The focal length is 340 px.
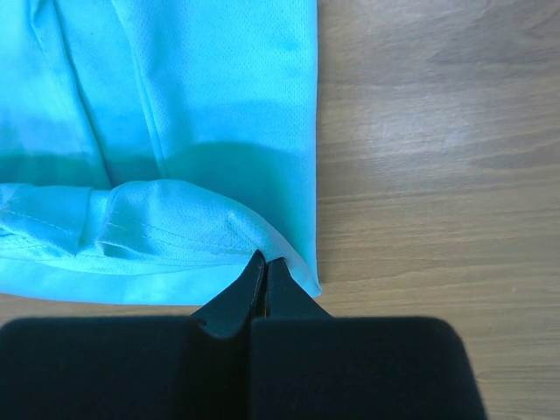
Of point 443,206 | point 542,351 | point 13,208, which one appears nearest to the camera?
point 13,208

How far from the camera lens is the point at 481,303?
251 millimetres

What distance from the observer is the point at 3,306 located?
1.014 ft

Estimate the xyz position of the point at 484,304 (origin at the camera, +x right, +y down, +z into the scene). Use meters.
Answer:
(0.149, 0.068, 0.251)

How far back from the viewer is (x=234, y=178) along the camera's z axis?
0.652ft

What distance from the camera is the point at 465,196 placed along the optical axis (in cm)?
20.3

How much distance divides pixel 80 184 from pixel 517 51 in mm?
248

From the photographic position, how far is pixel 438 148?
18.9 centimetres

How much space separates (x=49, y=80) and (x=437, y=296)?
0.930ft

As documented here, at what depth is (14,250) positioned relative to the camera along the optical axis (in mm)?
172

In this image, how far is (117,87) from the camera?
185mm

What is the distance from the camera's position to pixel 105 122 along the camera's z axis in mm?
196

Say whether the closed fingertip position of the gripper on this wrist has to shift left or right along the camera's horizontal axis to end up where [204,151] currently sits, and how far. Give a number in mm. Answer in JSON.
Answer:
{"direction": "left", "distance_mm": 38}

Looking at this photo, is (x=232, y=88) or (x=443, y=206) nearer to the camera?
(x=232, y=88)

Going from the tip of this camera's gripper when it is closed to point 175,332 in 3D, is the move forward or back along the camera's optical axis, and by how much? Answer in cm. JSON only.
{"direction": "back", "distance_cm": 11.5}

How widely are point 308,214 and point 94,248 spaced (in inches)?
4.50

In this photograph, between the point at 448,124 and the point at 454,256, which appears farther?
the point at 454,256

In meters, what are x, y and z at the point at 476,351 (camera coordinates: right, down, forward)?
(0.161, 0.116, 0.281)

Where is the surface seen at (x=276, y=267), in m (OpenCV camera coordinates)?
(-0.002, 0.019, 0.121)

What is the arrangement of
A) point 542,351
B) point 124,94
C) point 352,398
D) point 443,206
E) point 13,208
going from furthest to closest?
point 542,351 > point 443,206 > point 124,94 > point 13,208 > point 352,398

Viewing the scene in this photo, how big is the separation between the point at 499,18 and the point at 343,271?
16.9cm

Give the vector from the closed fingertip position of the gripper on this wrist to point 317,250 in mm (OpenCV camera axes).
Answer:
(30, 7, 88)

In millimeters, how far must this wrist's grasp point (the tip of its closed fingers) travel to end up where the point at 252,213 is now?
20

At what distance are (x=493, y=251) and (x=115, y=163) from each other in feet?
0.808

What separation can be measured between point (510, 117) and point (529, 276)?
12.0 cm

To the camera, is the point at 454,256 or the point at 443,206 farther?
the point at 454,256

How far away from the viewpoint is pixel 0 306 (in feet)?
1.015
